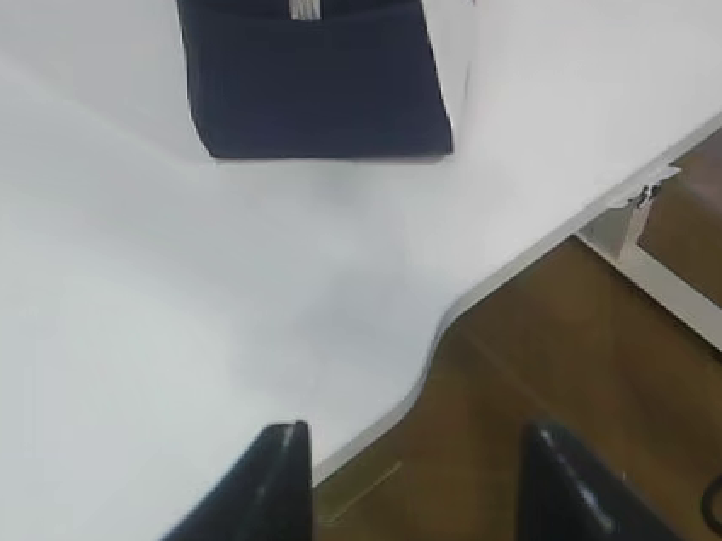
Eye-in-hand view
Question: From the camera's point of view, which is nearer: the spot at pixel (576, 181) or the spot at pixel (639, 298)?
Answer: The spot at pixel (576, 181).

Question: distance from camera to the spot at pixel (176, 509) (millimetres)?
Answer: 362mm.

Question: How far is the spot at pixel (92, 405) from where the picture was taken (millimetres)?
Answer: 394mm.

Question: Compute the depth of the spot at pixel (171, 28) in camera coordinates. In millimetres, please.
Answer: 570mm.

